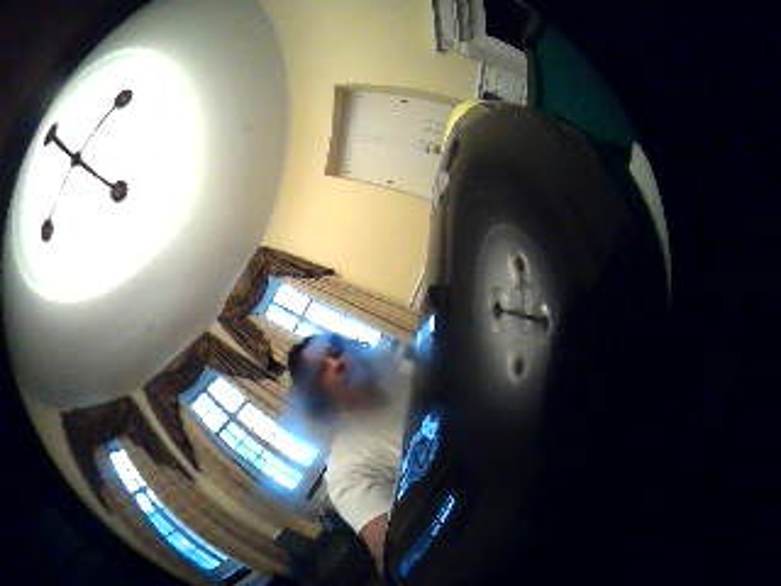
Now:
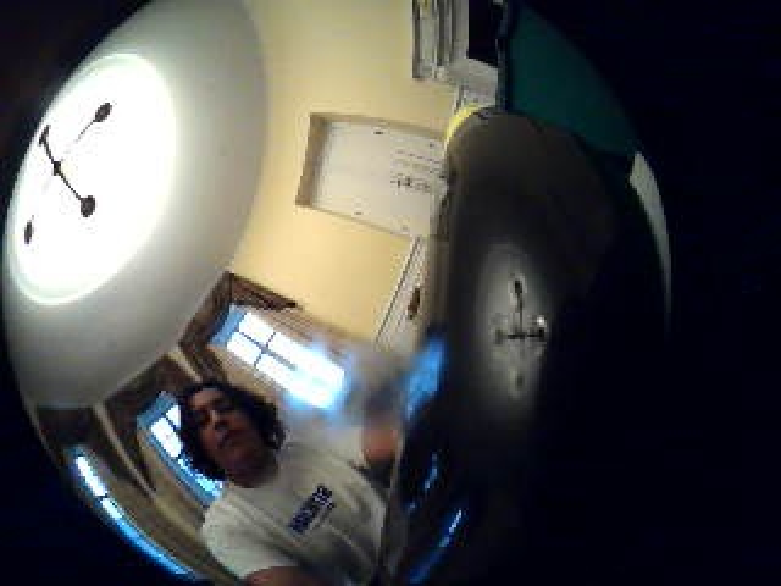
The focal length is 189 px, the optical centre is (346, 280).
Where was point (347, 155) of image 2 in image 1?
[374, 124]
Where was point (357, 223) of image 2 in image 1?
[389, 191]
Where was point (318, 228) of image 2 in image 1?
[350, 197]
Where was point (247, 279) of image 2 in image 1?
[283, 251]
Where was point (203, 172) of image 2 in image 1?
[230, 150]
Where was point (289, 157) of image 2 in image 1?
[315, 129]
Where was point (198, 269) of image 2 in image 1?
[233, 246]
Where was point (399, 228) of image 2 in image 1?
[431, 195]
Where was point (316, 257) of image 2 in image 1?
[350, 225]
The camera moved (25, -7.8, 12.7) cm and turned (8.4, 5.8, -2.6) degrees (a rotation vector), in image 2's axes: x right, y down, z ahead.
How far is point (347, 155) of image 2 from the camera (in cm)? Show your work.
In image 1: (374, 124)
Lens distortion: too large to triangulate
Estimated depth ≈ 257.7 cm
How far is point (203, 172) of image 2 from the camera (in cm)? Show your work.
In image 1: (230, 150)
Lens distortion: too large to triangulate
Estimated depth ≈ 206.0 cm
